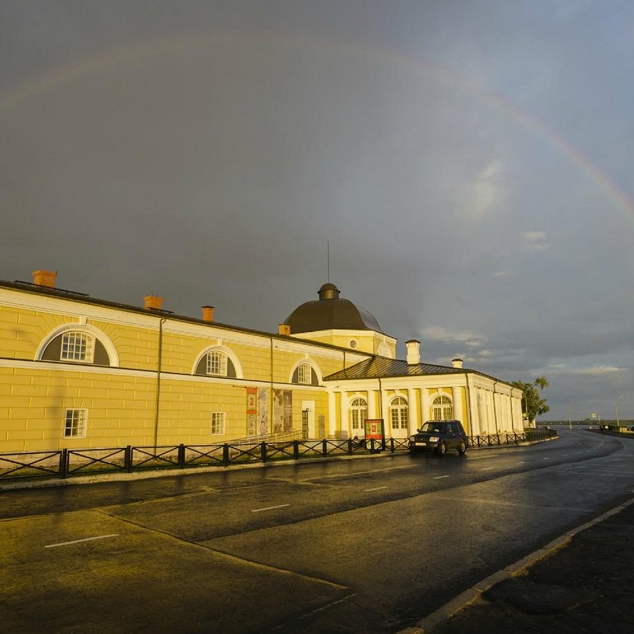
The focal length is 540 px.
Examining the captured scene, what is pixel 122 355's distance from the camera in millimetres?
29772

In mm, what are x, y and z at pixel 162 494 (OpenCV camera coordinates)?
(-4565, 5230, 16092)

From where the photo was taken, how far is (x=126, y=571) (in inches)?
298

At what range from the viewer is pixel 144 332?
1223 inches

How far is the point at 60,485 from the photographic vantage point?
1904cm

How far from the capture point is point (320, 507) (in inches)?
517

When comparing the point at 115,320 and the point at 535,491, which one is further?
the point at 115,320

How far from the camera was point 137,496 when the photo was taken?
1566 cm

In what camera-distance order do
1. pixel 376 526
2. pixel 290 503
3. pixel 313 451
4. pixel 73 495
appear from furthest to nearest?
1. pixel 313 451
2. pixel 73 495
3. pixel 290 503
4. pixel 376 526

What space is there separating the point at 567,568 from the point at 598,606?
1.54 m

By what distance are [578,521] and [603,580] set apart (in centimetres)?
462

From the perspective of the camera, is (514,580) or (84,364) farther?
(84,364)

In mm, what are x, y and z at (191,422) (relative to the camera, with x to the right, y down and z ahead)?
(-7693, 6482, 33195)

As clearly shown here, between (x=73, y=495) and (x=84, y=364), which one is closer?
(x=73, y=495)

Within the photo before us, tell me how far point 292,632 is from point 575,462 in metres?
25.4

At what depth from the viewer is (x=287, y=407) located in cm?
4214

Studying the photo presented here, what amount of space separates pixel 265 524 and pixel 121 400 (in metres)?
20.6

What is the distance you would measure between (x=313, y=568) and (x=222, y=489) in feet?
32.2

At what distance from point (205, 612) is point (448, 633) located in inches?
101

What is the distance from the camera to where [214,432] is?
35.1 meters

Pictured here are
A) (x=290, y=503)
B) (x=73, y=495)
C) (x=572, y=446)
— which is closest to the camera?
(x=290, y=503)

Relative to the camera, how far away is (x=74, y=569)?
774 cm

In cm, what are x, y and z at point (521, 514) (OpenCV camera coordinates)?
(453, 438, 1198)
